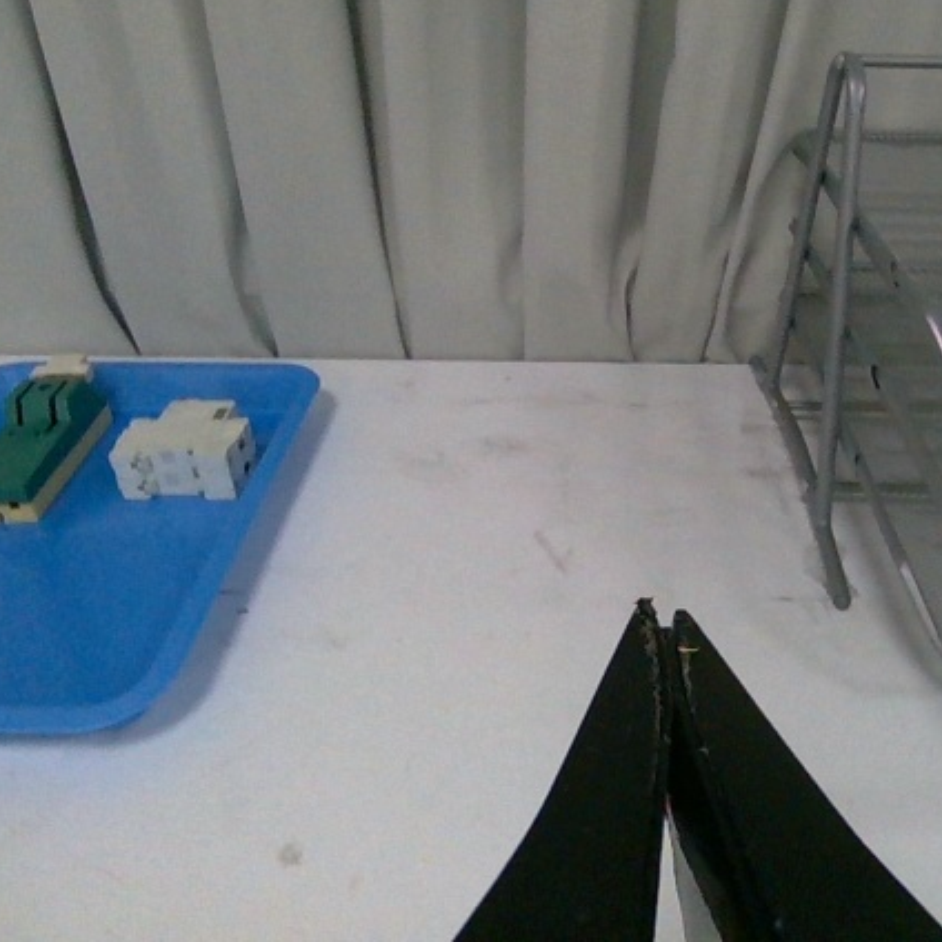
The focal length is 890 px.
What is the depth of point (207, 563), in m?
0.47
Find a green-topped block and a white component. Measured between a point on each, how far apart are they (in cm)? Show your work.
Green-topped block: pixel (34, 449), depth ≈ 54.9 cm
White component: pixel (183, 454), depth ≈ 53.5 cm
Gap in the image plane ≈ 10.0 cm
Depth gap = 54.9 - 53.5 = 1.4 cm
Straight-line distance = √(gap in the image plane² + depth gap²) = √(10.0² + 1.4²) = 10.1 cm
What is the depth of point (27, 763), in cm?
39.9
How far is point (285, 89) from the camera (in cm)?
56.8
